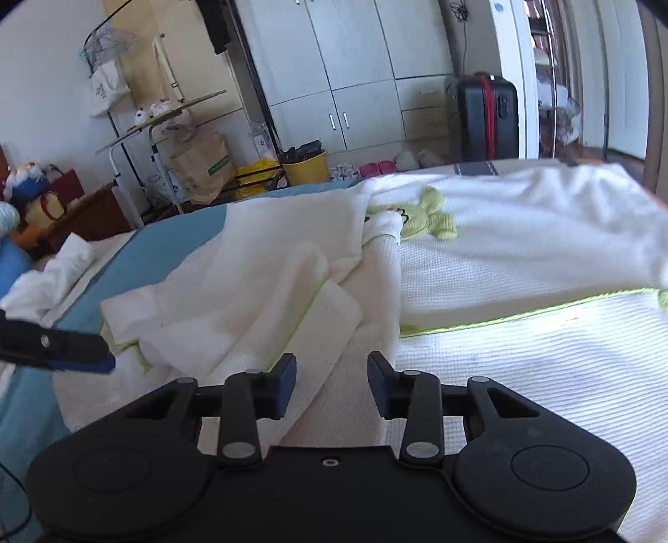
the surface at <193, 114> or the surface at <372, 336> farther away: surface at <193, 114>
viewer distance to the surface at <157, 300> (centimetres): 29
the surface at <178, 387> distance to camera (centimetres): 8
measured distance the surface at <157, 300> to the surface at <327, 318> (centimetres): 21
